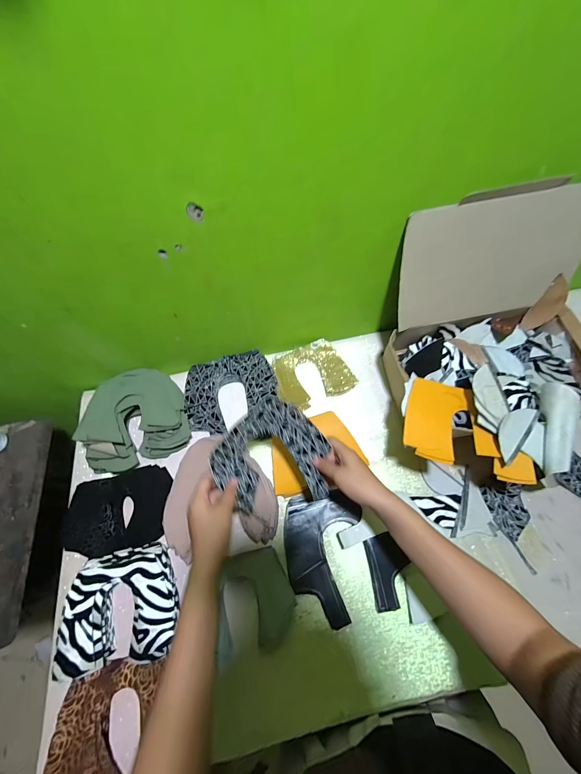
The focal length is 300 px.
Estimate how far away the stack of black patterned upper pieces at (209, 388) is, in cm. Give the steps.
Edges: (185, 407), (276, 379)
Actual size ≈ 19.6 cm
Size in the image = √((276 - 185)² + (407 - 379)²) = 95 px
Depth = focal length × actual size / size in the image = 300 × 19.6 / 95 = 61.9 cm
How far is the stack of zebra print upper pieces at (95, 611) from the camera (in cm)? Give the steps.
Edges: (148, 544), (147, 664)
Actual size ≈ 18.2 cm
Size in the image = √((148 - 147)² + (664 - 544)²) = 120 px
Depth = focal length × actual size / size in the image = 300 × 18.2 / 120 = 45.5 cm
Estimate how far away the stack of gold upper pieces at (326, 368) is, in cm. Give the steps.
Edges: (279, 393), (347, 364)
Actual size ≈ 15.6 cm
Size in the image = √((347 - 279)² + (393 - 364)²) = 74 px
Depth = focal length × actual size / size in the image = 300 × 15.6 / 74 = 63.2 cm
